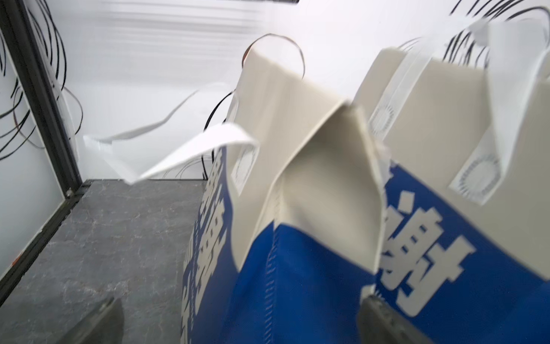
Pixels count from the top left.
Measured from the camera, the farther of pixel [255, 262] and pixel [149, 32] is pixel [149, 32].
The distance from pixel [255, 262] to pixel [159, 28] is 436mm.
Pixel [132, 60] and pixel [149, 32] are 58mm apart.
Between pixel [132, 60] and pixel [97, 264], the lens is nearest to pixel [97, 264].
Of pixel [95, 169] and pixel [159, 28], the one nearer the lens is pixel [159, 28].
